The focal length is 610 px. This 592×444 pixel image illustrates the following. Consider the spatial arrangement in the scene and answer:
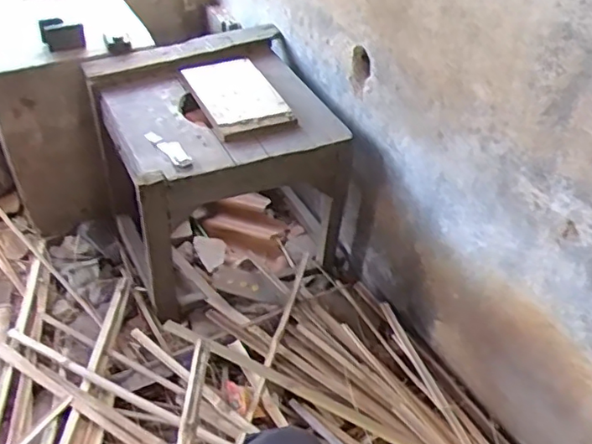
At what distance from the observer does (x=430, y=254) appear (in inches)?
44.64

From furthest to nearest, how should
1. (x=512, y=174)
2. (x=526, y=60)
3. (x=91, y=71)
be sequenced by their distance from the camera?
(x=91, y=71) → (x=512, y=174) → (x=526, y=60)

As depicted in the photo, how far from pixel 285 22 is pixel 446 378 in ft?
2.75

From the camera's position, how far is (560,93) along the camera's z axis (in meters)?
0.78

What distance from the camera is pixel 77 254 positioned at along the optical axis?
135.1cm

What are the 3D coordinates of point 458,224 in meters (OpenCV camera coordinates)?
(0.277, 0.005, 1.035)

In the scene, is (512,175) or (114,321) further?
(114,321)

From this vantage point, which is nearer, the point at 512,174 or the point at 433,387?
the point at 512,174

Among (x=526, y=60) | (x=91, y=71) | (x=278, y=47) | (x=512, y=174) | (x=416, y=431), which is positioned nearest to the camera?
(x=526, y=60)

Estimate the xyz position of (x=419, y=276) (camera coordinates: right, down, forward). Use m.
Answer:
(0.243, 0.106, 1.192)

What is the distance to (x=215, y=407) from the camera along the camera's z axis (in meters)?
1.08

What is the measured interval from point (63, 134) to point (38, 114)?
0.190ft

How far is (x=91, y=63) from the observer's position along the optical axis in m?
1.17

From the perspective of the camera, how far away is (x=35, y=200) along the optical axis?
4.479 ft

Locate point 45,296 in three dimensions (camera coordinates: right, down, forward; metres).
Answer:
(-0.528, 0.157, 1.280)

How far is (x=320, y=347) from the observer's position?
1210mm

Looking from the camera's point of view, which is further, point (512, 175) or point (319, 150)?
point (319, 150)

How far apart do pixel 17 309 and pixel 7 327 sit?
44 millimetres

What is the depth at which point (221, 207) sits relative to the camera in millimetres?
1533

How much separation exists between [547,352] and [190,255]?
0.81 meters

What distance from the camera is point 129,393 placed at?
43.80 inches

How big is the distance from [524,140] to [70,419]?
0.87m

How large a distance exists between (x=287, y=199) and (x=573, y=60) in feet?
3.00
